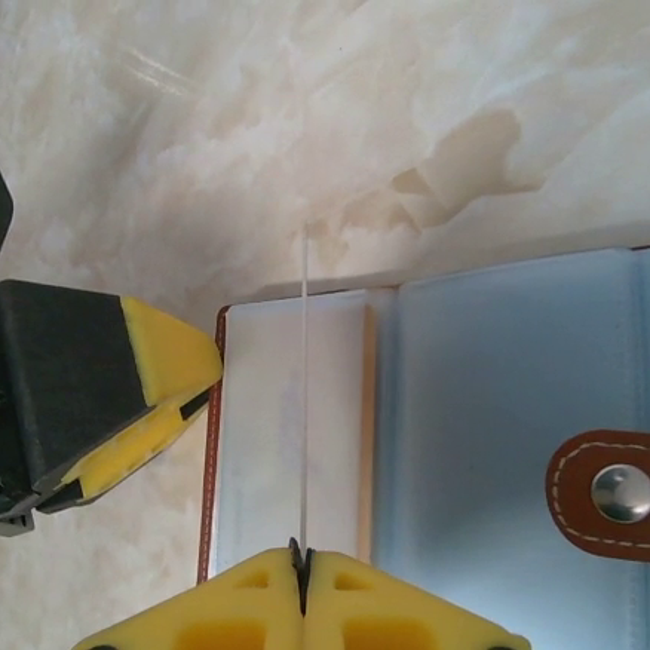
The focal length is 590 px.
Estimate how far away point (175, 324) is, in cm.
18.8
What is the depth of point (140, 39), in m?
0.294
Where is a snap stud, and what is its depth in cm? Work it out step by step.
Pixel: (625, 493)
Edges: (623, 465), (623, 523)
Size in the image = 523 - 465 = 58 px
Actual size ≈ 1.1 cm
Depth = focal length · actual size / size in the image = 590 · 1.1 / 58 = 11.2 cm
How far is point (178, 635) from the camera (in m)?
0.068
